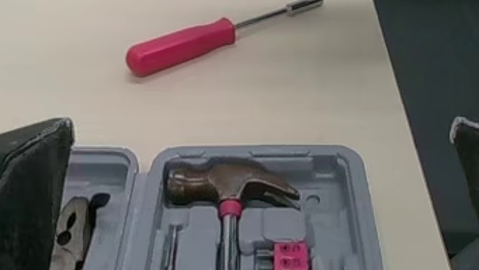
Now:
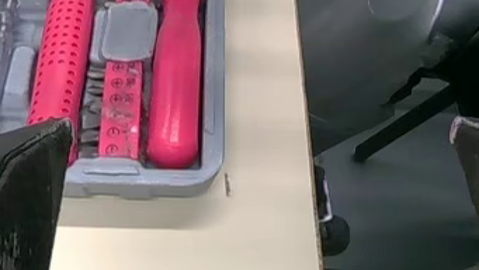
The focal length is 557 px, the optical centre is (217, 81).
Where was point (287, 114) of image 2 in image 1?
out of view
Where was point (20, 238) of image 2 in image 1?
on the gripper
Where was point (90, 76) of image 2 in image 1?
out of view
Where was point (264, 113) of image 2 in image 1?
out of view
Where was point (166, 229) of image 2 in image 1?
out of view
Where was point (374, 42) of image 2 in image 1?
out of view
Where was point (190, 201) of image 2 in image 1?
out of view
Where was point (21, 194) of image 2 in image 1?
on the gripper
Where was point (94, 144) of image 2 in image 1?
out of view
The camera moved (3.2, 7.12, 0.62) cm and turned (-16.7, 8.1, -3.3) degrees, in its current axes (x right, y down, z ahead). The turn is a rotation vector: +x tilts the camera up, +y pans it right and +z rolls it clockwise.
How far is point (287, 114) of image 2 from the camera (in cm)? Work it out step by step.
Same point in image 1: out of view, so can't triangulate
Depth by eye ≈ 25.1 cm
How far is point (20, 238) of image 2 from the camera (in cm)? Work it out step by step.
Same point in image 1: it moves with the camera, so can't triangulate
Depth by eye ≈ 7.5 cm
